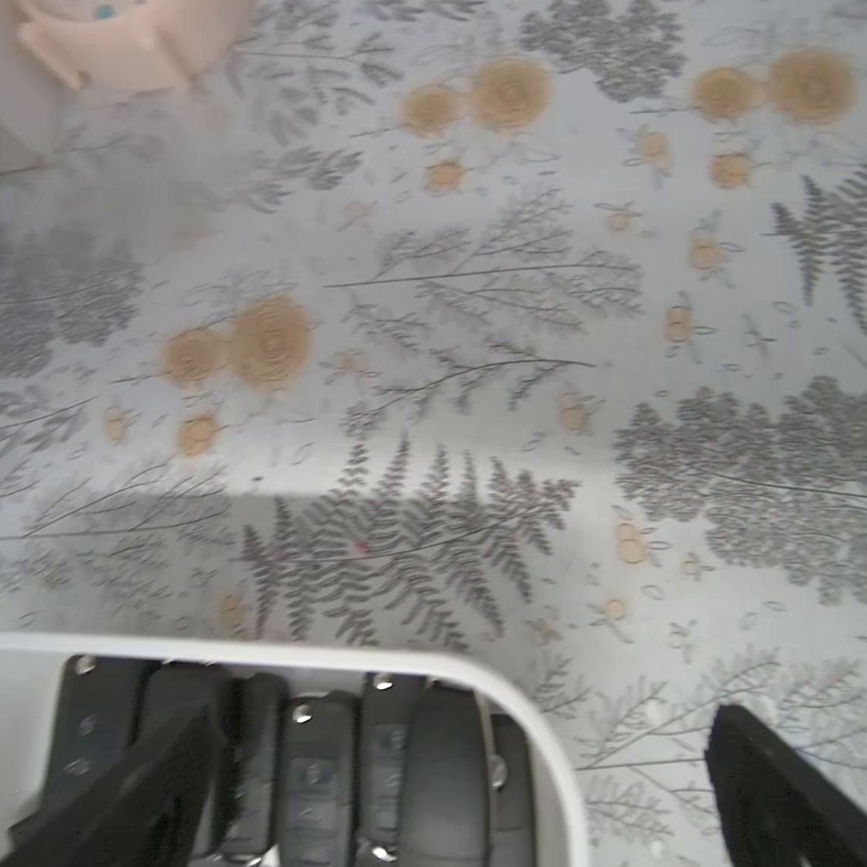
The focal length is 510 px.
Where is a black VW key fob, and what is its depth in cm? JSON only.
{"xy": [247, 843], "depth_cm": 20.4}
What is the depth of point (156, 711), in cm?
20.0
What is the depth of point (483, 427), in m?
0.24
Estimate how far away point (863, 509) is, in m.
0.21
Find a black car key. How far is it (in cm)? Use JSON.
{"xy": [312, 801], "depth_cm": 20.2}
